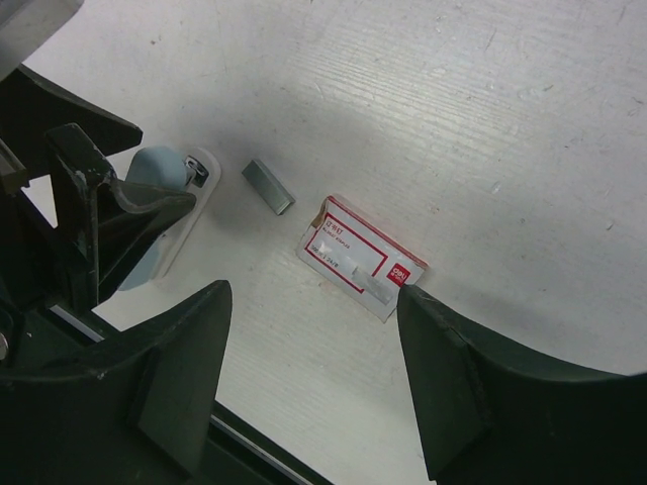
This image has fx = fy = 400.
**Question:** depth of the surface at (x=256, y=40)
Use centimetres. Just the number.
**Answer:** 23.5

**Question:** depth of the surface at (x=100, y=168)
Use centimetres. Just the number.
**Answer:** 11.7

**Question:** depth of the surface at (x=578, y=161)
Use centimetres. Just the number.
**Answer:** 18.6

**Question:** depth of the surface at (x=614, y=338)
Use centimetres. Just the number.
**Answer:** 19.1

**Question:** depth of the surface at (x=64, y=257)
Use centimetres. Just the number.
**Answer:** 14.9

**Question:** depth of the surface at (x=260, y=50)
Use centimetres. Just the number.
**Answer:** 23.5

